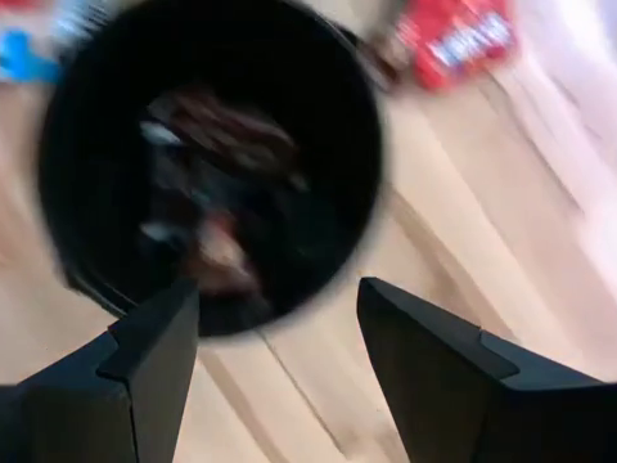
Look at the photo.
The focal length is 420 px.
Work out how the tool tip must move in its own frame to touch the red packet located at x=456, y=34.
Move 122 millimetres to the right, 79 millimetres up and 201 millimetres forward.
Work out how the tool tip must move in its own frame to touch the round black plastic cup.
Move 8 millimetres to the left, 66 millimetres up and 127 millimetres forward.
